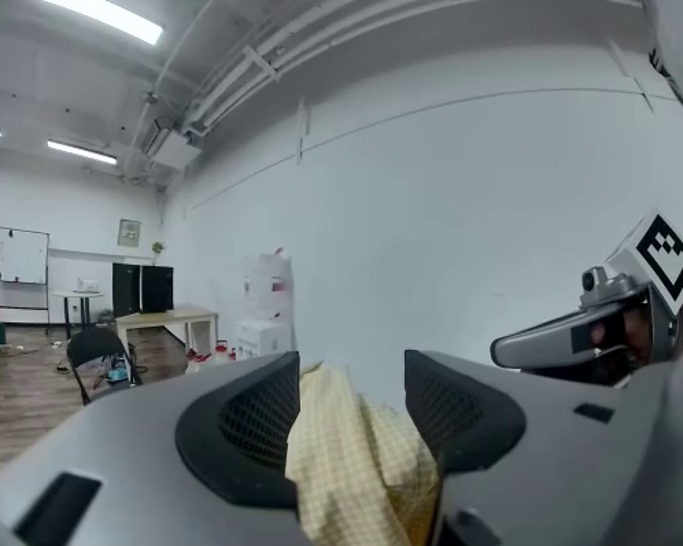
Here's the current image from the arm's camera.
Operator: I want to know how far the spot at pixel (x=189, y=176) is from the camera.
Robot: 2886mm
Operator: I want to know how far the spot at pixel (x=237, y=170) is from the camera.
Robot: 1994mm
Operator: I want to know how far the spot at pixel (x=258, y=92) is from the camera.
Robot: 1962mm
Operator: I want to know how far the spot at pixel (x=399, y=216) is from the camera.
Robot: 1076mm
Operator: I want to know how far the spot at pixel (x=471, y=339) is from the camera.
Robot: 884mm
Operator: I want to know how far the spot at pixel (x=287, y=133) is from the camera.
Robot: 1596mm
